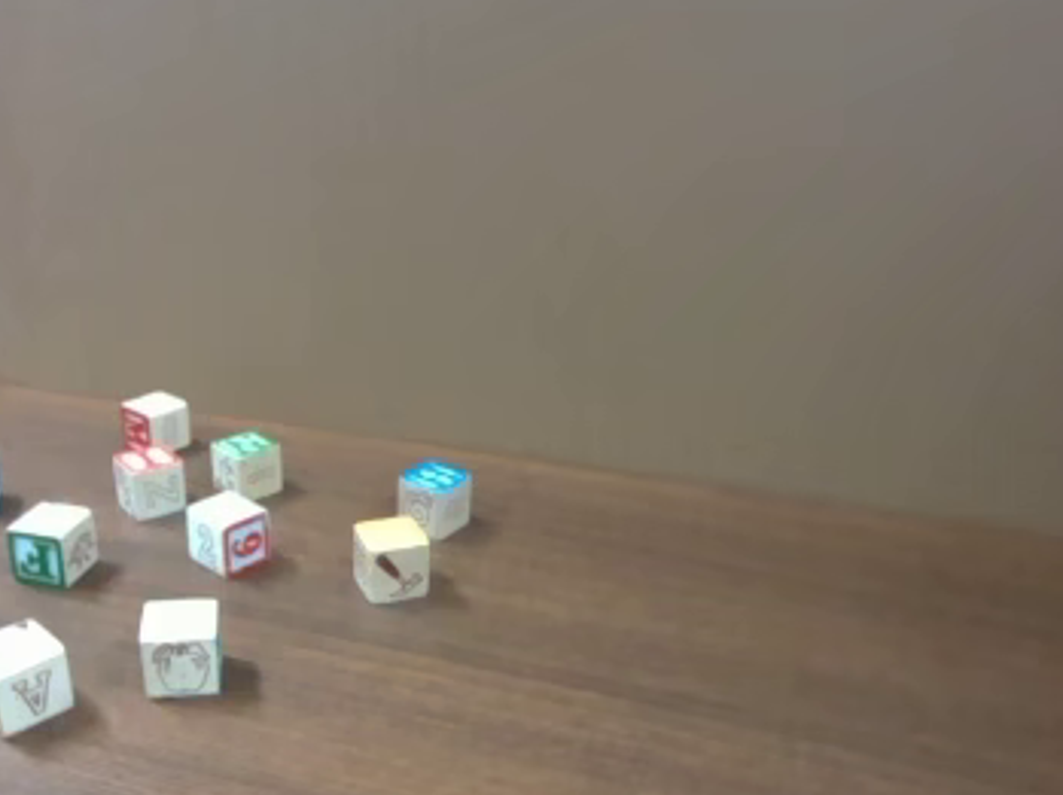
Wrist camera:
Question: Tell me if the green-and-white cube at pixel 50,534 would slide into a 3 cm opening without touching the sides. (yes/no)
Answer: No.

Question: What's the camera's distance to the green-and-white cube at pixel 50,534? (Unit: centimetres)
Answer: 47.5

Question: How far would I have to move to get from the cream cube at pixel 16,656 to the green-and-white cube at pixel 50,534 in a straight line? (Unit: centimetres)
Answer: 10.5

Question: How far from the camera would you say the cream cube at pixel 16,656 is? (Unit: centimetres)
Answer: 38.2

